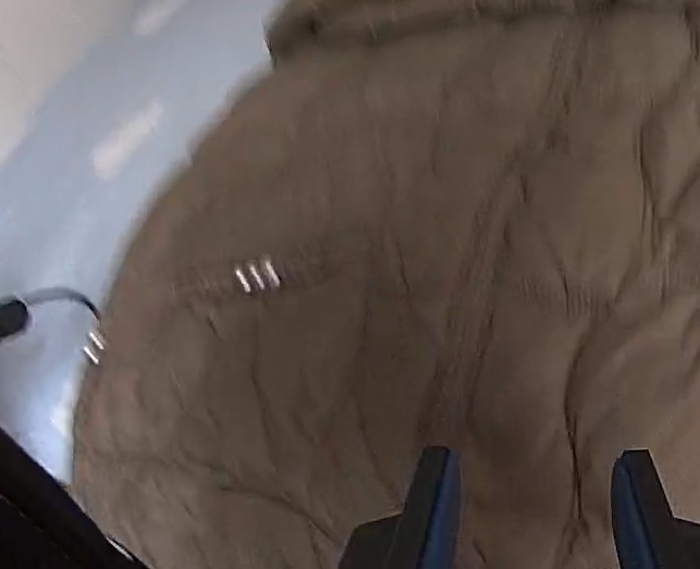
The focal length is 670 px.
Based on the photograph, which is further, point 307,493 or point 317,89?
point 317,89

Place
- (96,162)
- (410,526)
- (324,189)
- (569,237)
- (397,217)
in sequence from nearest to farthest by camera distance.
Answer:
(410,526), (569,237), (397,217), (324,189), (96,162)

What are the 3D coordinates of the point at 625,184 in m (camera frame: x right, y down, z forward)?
(0.092, -0.035, 0.212)

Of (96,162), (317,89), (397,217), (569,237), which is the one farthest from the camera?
(96,162)

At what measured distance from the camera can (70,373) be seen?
421mm

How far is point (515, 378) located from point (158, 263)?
0.727 ft

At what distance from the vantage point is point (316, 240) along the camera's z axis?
0.951 ft

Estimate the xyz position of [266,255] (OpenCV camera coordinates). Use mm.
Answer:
(-38, -13, 304)

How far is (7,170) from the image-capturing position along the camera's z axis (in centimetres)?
83.5

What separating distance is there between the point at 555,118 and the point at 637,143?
0.134 ft

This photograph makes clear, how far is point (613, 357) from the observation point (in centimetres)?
18.2

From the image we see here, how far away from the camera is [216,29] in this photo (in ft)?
2.258

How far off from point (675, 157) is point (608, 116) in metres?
0.038

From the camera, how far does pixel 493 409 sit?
0.200 m

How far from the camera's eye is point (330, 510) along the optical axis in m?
0.223

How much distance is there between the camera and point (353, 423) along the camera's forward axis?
23.2 centimetres

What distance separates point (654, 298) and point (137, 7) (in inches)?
41.59

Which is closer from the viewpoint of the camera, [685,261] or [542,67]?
[685,261]

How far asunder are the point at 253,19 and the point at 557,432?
585mm

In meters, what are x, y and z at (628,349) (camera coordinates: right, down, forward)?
(0.079, 0.019, 0.180)

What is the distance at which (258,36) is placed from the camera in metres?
0.600

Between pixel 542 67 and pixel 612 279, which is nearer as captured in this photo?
pixel 612 279
